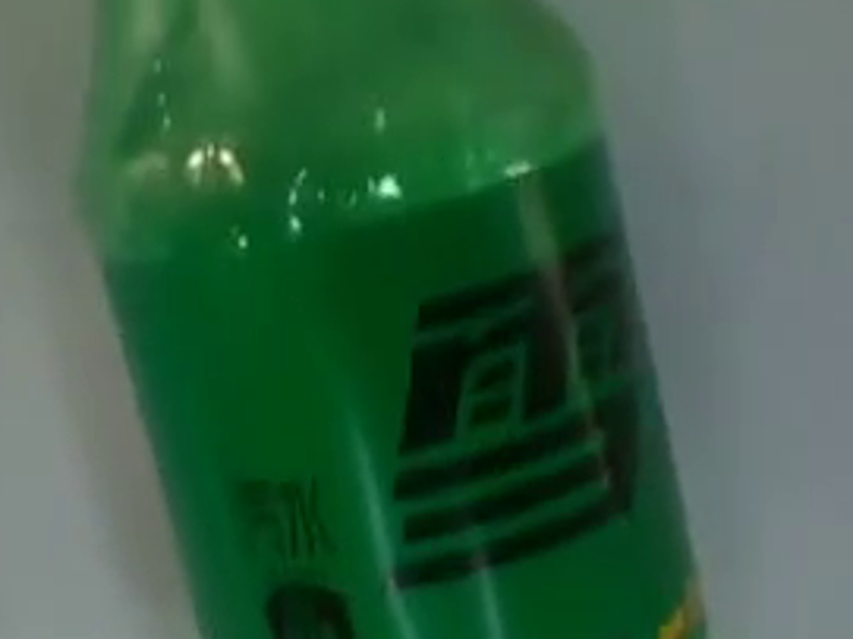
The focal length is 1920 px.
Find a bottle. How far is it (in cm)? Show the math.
Location: (347, 196)
Edge pixels: (136, 388), (631, 278)
Size in the image = √((631 − 136)² + (388 − 278)²) = 507 px
Actual size ≈ 5.6 cm
Depth = focal length × actual size ÷ size in the image = 1920 × 5.6 ÷ 507 = 21.2 cm
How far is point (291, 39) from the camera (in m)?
0.20
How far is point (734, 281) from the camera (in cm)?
27.3
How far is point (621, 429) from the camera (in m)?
0.21
